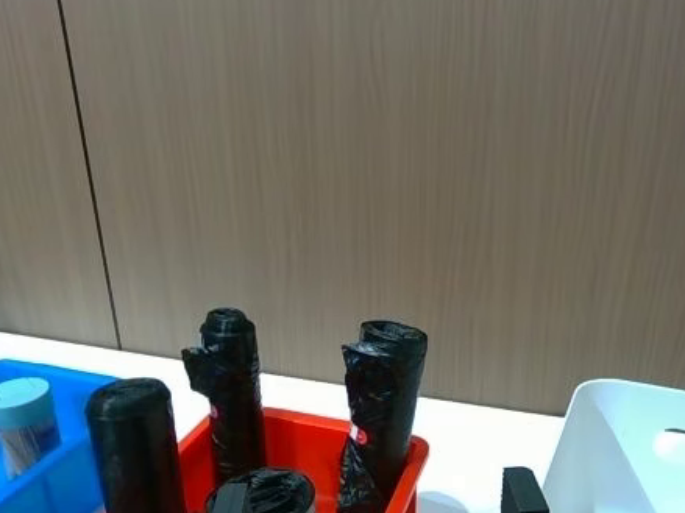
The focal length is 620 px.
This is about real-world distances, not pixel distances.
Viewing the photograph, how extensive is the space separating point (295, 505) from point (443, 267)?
37.5cm

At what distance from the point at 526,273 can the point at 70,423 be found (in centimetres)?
44.2

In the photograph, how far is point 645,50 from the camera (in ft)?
1.581

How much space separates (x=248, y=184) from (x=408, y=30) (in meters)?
0.217

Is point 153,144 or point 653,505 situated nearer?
point 653,505

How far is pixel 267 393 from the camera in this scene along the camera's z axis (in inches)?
25.89

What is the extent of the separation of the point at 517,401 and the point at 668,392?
21.2cm

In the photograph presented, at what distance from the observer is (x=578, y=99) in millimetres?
509

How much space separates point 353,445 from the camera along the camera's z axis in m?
0.416

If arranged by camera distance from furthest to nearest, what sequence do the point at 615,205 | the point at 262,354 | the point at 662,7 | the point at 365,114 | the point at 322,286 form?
the point at 262,354 → the point at 322,286 → the point at 365,114 → the point at 615,205 → the point at 662,7

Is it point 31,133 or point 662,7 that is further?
point 31,133

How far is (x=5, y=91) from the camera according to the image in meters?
0.695

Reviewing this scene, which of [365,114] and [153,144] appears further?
[153,144]

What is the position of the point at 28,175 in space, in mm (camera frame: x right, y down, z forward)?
(-360, -92, 722)

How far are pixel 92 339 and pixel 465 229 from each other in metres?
0.487

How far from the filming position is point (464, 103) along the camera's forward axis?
54.2cm

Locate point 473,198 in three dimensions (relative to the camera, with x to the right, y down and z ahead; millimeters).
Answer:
(120, -52, 564)

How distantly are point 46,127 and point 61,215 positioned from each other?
10.1 centimetres

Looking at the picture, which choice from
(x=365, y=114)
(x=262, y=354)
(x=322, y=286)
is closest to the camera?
(x=365, y=114)

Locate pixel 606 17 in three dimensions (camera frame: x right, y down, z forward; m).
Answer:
(0.206, -0.186, 0.485)

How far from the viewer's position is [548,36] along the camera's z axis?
0.504 metres

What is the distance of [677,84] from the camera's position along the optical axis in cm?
48.1

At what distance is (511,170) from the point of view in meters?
0.545
